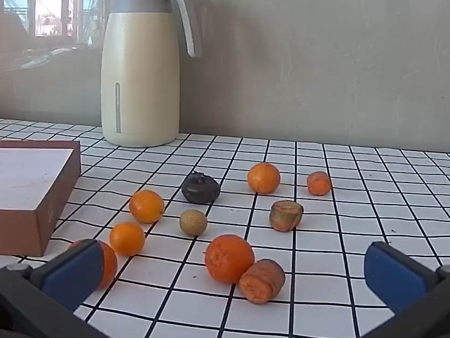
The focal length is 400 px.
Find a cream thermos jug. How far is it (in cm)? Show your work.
Location: (138, 63)
Endpoints: (101, 56), (180, 63)
Size in the image = √((180 − 101)² + (63 − 56)²) = 79 px
True size ≈ 13.0 cm
Depth = focal length × true size / size in the image = 400 × 13.0 / 79 = 65.8 cm
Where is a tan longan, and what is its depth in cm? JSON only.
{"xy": [192, 222], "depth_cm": 37.7}
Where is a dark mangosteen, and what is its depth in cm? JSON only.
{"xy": [200, 188], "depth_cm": 45.2}
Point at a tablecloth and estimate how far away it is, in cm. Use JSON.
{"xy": [433, 213], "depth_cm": 44.4}
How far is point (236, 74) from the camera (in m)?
0.726
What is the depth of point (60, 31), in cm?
75.3
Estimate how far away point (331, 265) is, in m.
0.342
